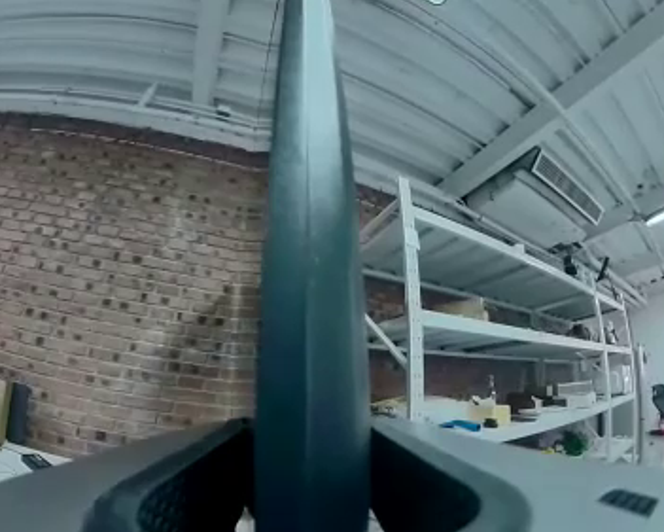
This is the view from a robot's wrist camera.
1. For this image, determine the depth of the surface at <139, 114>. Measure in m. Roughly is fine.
About 1.3 meters
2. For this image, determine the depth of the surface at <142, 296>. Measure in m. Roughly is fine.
About 1.1 meters
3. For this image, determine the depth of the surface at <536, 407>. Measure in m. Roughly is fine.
About 1.4 meters
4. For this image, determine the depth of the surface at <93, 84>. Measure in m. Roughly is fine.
About 1.4 meters
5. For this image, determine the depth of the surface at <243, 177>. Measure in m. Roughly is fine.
About 1.6 meters
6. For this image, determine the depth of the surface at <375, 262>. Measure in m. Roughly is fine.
About 1.6 meters
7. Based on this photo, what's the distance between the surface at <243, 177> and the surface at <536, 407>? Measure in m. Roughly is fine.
About 2.2 meters
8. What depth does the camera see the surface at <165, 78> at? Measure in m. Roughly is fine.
About 1.5 meters
